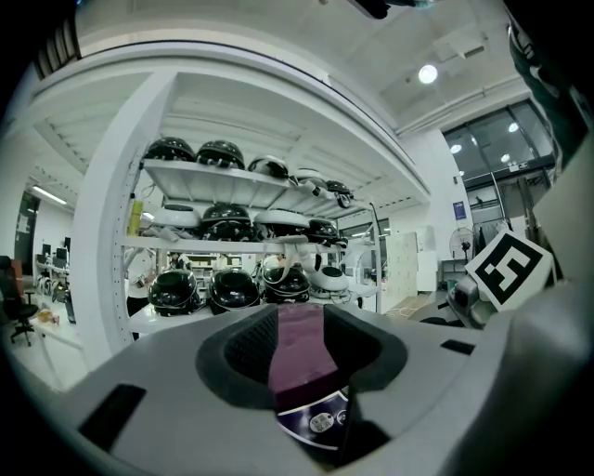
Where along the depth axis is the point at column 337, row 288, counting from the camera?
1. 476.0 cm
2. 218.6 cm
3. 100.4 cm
3
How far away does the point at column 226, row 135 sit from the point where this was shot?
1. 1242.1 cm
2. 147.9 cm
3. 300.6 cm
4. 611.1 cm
2
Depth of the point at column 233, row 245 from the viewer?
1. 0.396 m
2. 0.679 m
2
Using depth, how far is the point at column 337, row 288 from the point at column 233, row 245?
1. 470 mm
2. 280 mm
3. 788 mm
3
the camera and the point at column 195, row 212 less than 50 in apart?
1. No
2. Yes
2
